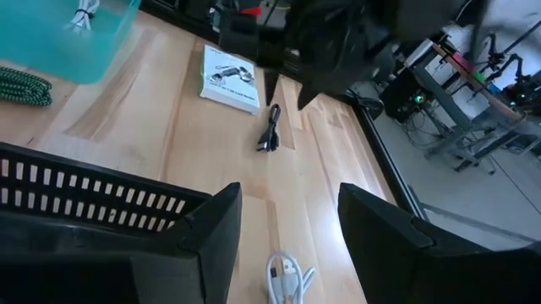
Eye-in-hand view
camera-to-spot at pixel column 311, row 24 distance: 23 centimetres
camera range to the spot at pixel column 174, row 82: 35 centimetres
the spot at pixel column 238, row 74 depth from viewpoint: 41 centimetres
